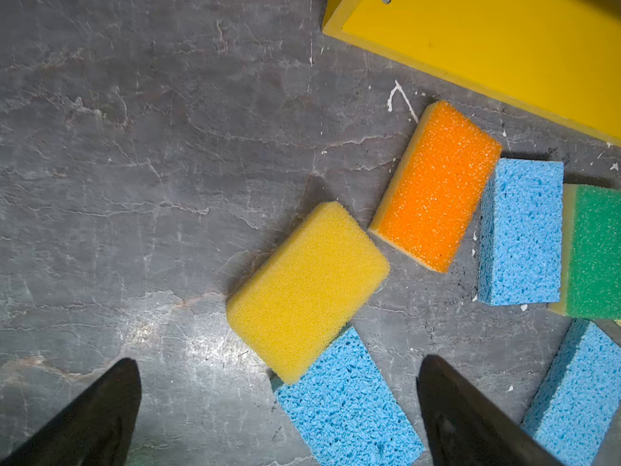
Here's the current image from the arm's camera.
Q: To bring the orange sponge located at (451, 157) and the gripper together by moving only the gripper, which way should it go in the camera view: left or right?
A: Right
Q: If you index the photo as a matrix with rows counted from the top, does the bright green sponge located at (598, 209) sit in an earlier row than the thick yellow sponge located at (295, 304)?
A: Yes
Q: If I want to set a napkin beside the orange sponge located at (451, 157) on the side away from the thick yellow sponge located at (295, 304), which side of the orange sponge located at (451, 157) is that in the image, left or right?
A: Right
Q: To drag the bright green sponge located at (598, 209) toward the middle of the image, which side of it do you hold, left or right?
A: Left
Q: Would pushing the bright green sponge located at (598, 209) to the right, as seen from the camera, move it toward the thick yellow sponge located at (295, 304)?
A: No
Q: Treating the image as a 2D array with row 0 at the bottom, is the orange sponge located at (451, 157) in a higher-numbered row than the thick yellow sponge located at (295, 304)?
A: Yes
